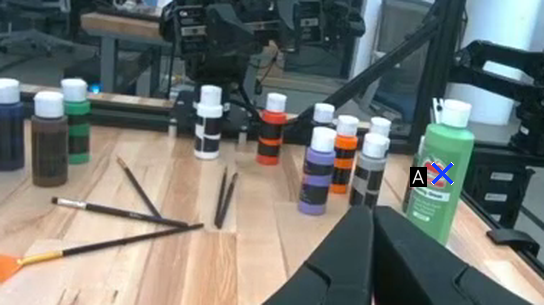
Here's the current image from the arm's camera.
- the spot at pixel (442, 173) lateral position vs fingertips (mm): right: 95
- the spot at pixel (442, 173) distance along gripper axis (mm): 335
